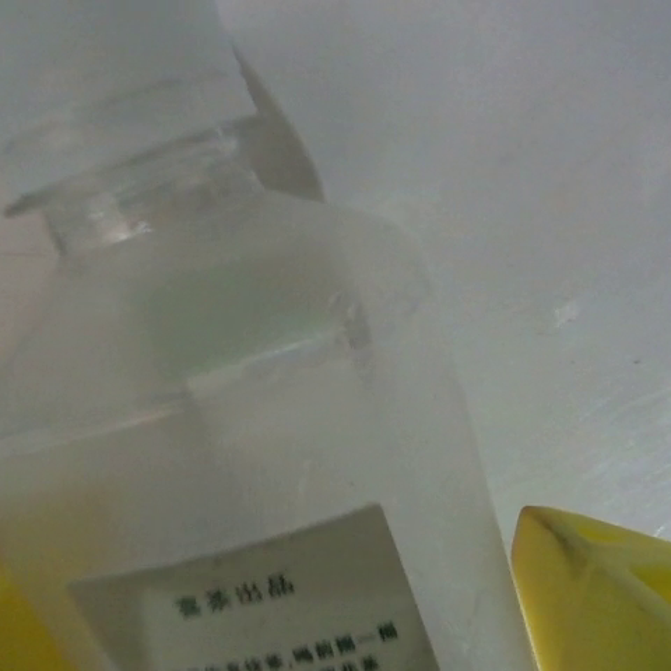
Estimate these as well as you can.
[request] How far must the end effector travel sideways and vertically to aim directly at the white cap near (76, 87)?
[reply] Left by 4.0 centimeters and up by 6.8 centimeters
[request] How much more must the gripper move forward for its fingers to be level with the white cap near (76, 87)?
[reply] ~3.0 centimeters
